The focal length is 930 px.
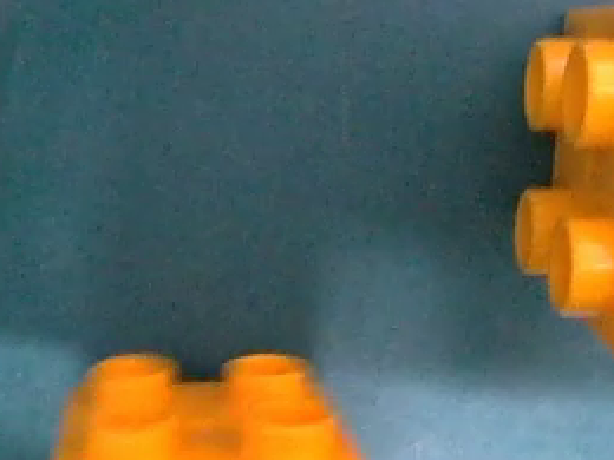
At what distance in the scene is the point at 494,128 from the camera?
0.113 m

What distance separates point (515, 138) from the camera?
11.3cm

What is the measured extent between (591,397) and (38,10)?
0.082m

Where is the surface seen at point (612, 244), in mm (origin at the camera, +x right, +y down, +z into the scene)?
(28, 1, 88)

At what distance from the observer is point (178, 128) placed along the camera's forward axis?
113mm

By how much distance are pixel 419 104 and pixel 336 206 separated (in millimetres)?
15

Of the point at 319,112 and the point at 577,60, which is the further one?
the point at 319,112

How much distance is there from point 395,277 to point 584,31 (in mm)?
35

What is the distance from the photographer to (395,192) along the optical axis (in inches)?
4.49

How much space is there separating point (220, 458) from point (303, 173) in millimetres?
39

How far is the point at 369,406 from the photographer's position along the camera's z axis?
0.118m

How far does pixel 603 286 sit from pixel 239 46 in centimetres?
5.0

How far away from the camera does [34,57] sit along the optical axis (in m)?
0.111

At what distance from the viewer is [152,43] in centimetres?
11.2

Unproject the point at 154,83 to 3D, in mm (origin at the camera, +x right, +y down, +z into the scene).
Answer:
(-18, -17, 112)

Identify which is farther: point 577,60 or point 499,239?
point 499,239

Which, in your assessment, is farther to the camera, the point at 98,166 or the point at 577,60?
the point at 98,166

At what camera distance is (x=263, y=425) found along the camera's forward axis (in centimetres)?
9.2

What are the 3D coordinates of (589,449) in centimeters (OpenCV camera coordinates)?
(3.6, 2.8, 11.8)

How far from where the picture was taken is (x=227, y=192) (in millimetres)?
115

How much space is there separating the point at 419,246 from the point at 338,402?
2.2 cm
